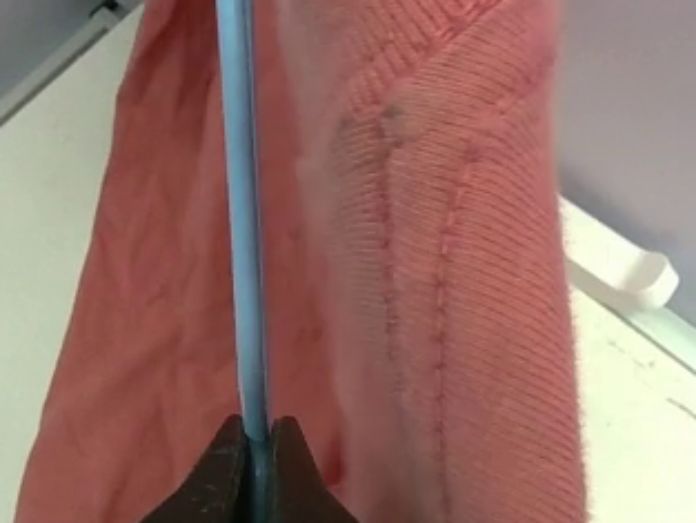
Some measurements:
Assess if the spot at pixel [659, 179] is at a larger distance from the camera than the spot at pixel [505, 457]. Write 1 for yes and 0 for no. 1
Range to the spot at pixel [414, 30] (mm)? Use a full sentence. In this image, the depth of the spot at pixel [414, 30] is roughly 106 mm.
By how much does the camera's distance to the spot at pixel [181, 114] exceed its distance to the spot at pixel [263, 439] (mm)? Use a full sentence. In this image, the spot at pixel [181, 114] is behind the spot at pixel [263, 439] by roughly 310 mm.
